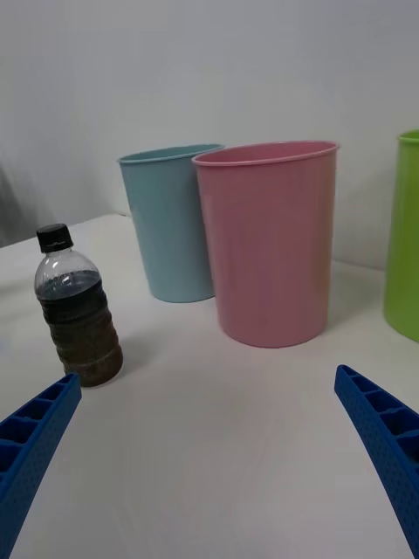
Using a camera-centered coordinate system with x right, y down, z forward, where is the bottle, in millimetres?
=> (-134, 13, 342)
